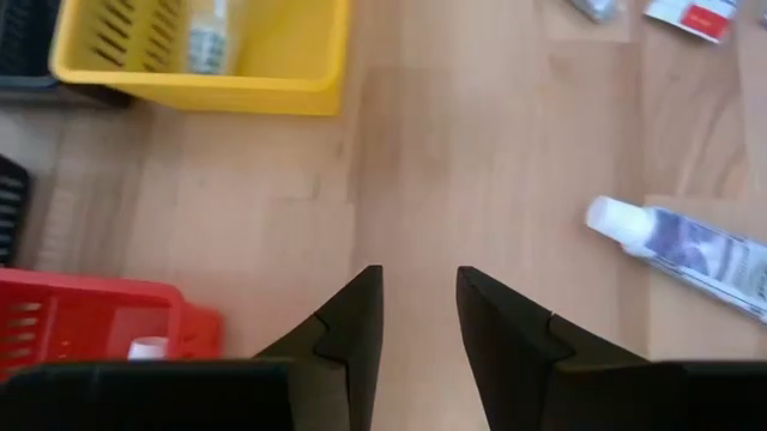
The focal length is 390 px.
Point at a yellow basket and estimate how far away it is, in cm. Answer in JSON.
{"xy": [121, 36], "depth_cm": 17.4}
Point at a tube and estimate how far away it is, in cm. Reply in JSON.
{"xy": [714, 259], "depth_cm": 16.3}
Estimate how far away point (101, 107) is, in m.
0.204
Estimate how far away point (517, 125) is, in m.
0.193
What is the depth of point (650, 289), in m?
0.177
